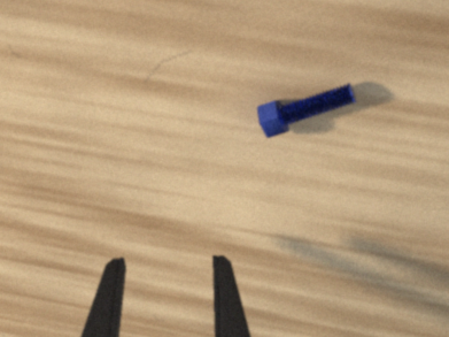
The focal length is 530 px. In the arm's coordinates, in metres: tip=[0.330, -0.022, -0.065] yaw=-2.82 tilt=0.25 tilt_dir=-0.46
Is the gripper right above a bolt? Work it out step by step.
Bolt: at (302, 108)
Spot straight below the gripper: (188, 196)
Offset right in the picture ≈ 0.028 m
Offset up in the picture ≈ 0.035 m
Picture right, in the arm's axes = (cos(yaw), sin(yaw)) = (cos(-2.82), sin(-2.82)) = (-0.949, -0.316)
Picture up, in the arm's axes = (-sin(yaw), cos(yaw)) = (0.316, -0.949)
Move = offset right × picture right + offset up × picture up = 0.028 × (-0.949, -0.316) + 0.035 × (0.316, -0.949) = (-0.016, -0.042) m
New position = tip + move = (0.330, -0.022) + (-0.016, -0.042) = (0.314, -0.064) m
Distance to move = √((-0.016)² + (-0.042)²) = 0.045 m
Lined up (within 0.02 m)? 0.045 ≥ 0.02, so no
